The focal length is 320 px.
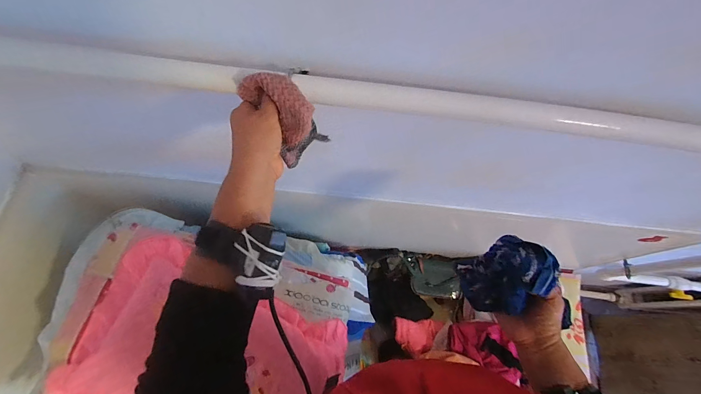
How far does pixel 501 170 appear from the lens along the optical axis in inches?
40.48

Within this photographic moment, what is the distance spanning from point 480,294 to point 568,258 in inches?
43.92

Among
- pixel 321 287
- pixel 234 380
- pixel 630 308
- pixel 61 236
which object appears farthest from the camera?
pixel 630 308

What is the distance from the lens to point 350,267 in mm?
953

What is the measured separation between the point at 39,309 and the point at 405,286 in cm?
109.6

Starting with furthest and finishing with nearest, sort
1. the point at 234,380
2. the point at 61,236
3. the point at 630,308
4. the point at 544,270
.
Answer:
the point at 630,308 > the point at 61,236 > the point at 544,270 > the point at 234,380

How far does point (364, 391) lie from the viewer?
12.89 inches

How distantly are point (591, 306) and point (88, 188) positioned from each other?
2.33 metres

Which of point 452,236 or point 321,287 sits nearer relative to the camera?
point 321,287

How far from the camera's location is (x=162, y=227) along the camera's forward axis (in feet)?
2.65

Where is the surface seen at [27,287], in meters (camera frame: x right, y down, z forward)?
(-0.818, 0.228, 0.813)

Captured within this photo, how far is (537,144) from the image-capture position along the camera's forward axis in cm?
89.7

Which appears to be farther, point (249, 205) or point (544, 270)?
point (544, 270)

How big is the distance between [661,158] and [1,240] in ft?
4.76

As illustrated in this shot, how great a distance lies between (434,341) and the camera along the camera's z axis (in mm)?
1140

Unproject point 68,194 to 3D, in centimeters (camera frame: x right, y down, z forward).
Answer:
(-76.7, -0.6, 87.2)

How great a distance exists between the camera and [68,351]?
678 millimetres

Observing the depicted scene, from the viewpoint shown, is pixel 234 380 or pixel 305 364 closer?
pixel 234 380

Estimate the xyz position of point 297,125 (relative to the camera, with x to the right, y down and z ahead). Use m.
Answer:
(-0.059, -0.080, 0.358)

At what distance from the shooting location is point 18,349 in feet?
2.63

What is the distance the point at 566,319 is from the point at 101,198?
155.9 cm

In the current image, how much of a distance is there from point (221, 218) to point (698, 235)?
1.10 meters

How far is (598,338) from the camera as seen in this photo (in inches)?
72.10
